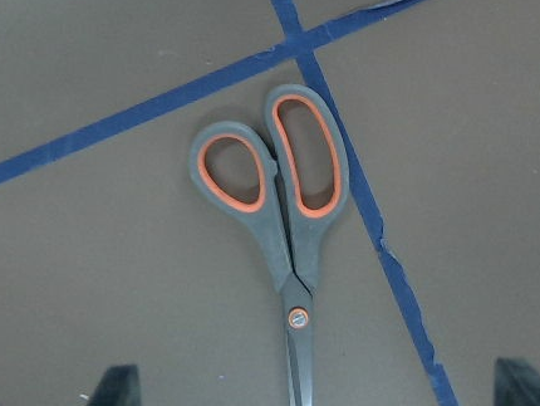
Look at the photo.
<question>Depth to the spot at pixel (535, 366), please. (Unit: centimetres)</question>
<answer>32.1 centimetres</answer>
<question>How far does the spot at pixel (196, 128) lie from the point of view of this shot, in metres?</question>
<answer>0.296 metres</answer>
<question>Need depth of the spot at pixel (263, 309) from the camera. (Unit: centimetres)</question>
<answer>31.4 centimetres</answer>
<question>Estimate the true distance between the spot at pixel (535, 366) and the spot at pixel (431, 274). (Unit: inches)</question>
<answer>3.1 inches</answer>
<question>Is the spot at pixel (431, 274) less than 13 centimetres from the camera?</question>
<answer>No</answer>
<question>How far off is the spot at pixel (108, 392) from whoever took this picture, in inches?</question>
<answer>5.2 inches</answer>
